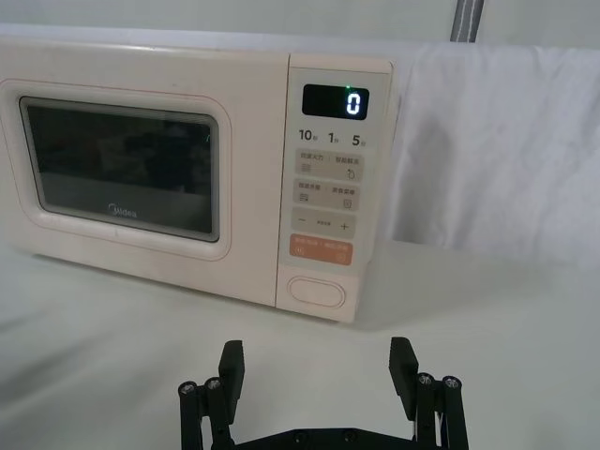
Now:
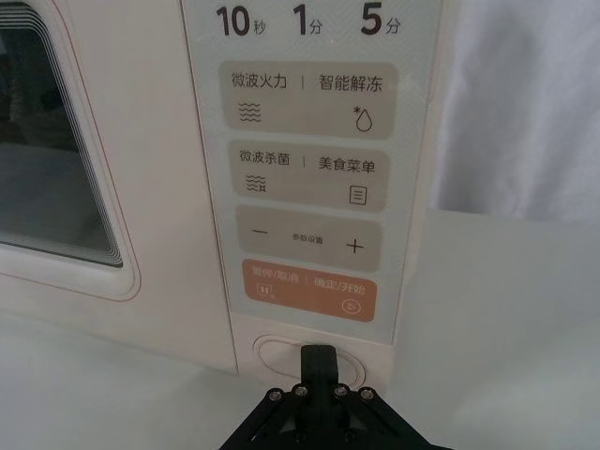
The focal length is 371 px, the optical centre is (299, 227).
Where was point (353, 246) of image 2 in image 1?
[344, 226]
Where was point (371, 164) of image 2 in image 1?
[353, 191]
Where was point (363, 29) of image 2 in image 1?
[353, 143]
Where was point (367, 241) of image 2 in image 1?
[350, 224]
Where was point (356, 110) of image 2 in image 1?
[348, 170]
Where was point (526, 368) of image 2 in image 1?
[431, 316]
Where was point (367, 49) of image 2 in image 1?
[354, 149]
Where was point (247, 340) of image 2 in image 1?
[285, 281]
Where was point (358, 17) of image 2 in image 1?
[351, 139]
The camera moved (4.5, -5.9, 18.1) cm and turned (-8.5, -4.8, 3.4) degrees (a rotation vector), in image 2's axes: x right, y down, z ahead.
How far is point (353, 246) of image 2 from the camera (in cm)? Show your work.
Same point in image 1: (344, 226)
Lens distortion: small
Corrected for the turn = (344, 226) rotated by (8.5, 4.8, -3.4) degrees = (375, 166)
Parallax in y = 166 - 246 = -80 px
Pixels from centre = 166 - 227 = -61 px
Depth = (focal length * move down - pixels from centre * move ahead) / parallax = (371 * (-5.9) - (-61) * 18.1) / (-80) = (-2188.9 - (-1104.1)) / (-80) = -1084.8 / (-80) = 13.6 cm
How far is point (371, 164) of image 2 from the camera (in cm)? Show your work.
Same point in image 1: (353, 191)
Lens distortion: small
Corrected for the turn = (353, 191) rotated by (8.5, 4.8, -3.4) degrees = (383, 129)
Parallax in y = 129 - 164 = -35 px
Pixels from centre = 129 - 227 = -98 px
Depth = (focal length * move down - pixels from centre * move ahead) / parallax = (371 * (-5.9) - (-98) * 18.1) / (-35) = (-2188.9 - (-1773.8)) / (-35) = -415.1 / (-35) = 11.9 cm
